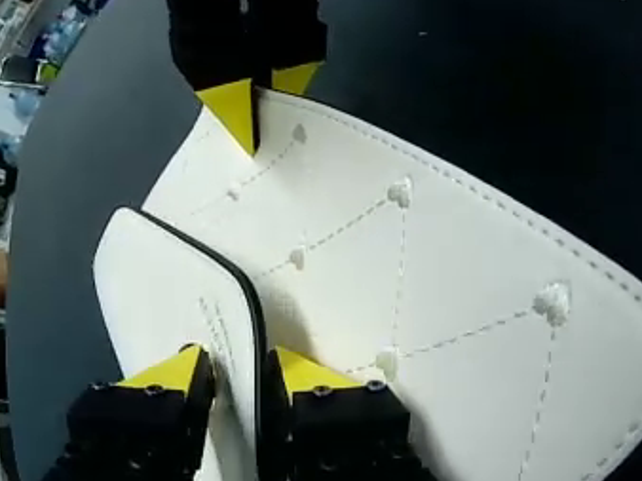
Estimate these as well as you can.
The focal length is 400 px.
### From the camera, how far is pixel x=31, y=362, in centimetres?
31.6 centimetres.

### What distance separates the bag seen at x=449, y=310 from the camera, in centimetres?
8.8 centimetres.

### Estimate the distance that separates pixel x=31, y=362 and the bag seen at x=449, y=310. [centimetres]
40.5 centimetres.

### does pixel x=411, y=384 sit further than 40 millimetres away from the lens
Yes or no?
Yes.

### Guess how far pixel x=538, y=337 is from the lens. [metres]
0.073 metres.

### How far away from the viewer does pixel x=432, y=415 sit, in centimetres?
8.4 centimetres.

